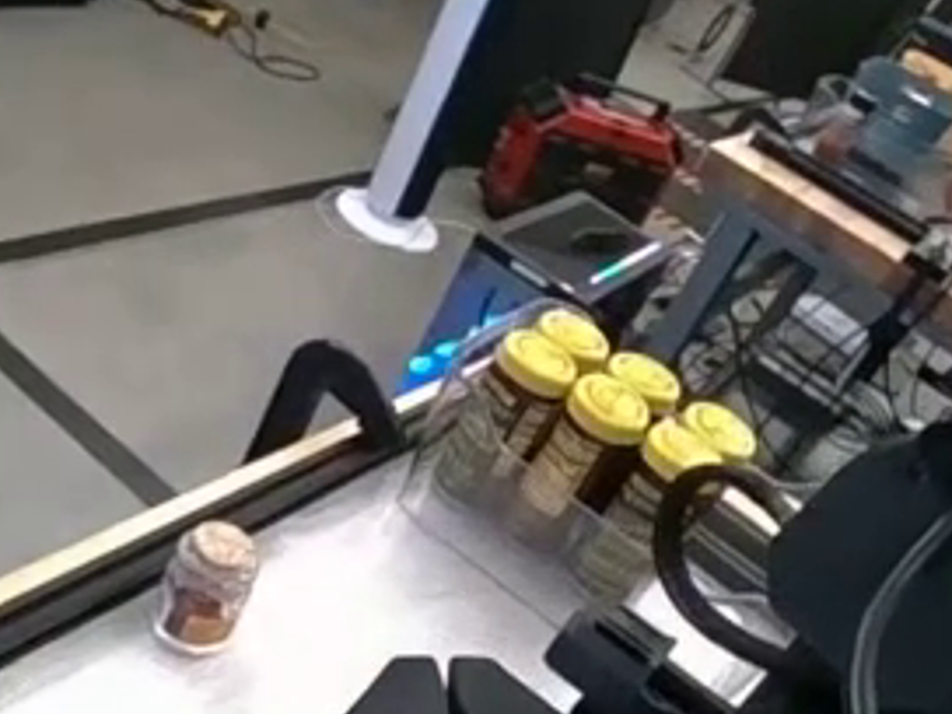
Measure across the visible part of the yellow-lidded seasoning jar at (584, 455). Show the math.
Physical size ~ 10.6 cm
Edges: (537, 537), (625, 386)
Size in the image = sqrt((625 - 537)**2 + (537 - 386)**2) = 175 px
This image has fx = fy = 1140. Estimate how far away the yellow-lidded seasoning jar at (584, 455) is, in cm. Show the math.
Distance from the camera = focal length * physical size / size in the image = 1140 * 10.6 / 175 = 69.1 cm
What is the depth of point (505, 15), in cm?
289.3
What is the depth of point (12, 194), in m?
2.573
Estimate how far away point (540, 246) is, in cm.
200.3
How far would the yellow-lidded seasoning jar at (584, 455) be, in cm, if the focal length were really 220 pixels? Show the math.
Distance from the camera = focal length * physical size / size in the image = 220 * 10.6 / 175 = 13.3 cm
